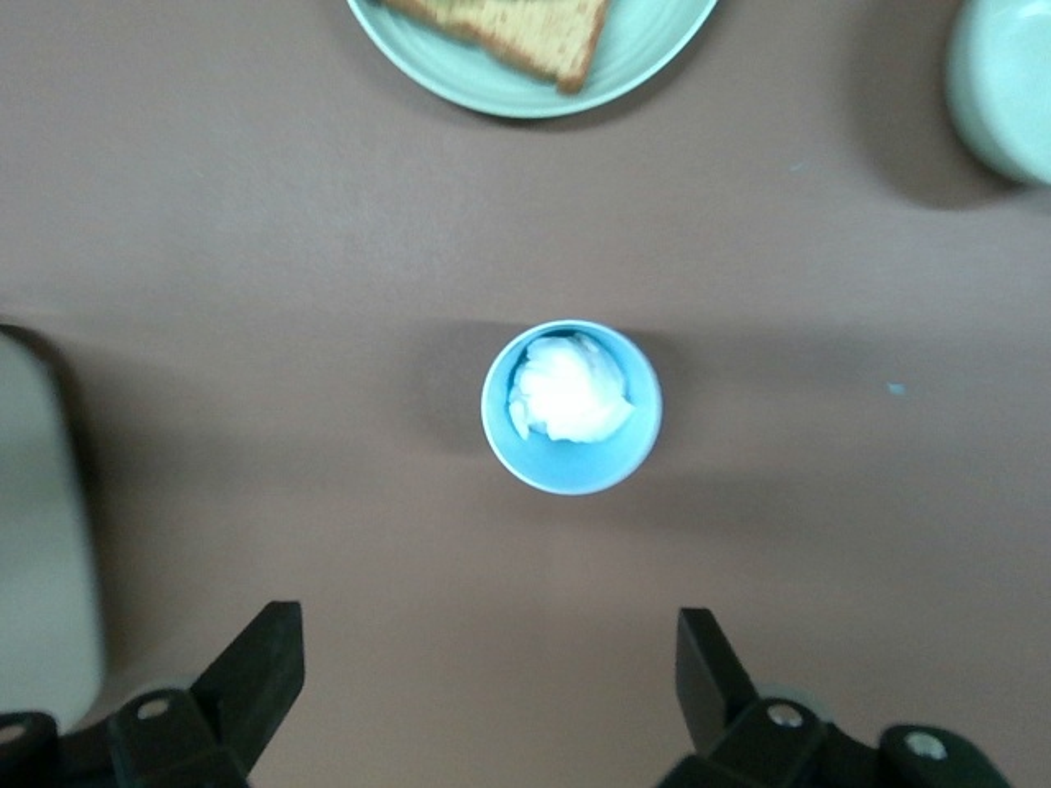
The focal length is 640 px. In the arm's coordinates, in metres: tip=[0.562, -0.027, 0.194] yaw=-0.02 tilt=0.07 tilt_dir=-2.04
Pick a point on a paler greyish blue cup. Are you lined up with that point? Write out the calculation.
Paler greyish blue cup: pixel (555, 467)
Where the gripper would land: (523, 456)
Offset right in the picture ≈ 0.019 m
Offset up in the picture ≈ 0.008 m
Picture right, in the arm's axes = (cos(yaw), sin(yaw)) = (cos(-0.02), sin(-0.02)) = (1.000, -0.020)
Picture up, in the arm's axes = (-sin(yaw), cos(yaw)) = (0.020, 1.000)
Move = offset right × picture right + offset up × picture up = 0.019 × (1.000, -0.020) + 0.008 × (0.020, 1.000) = (0.019, 0.008) m
New position = tip + move = (0.562, -0.027) + (0.019, 0.008) = (0.581, -0.019) m
Length of the move = √(0.019² + 0.008²) = 0.021 m
Lined up (within 0.02 m)? 0.021 ≥ 0.02, so no
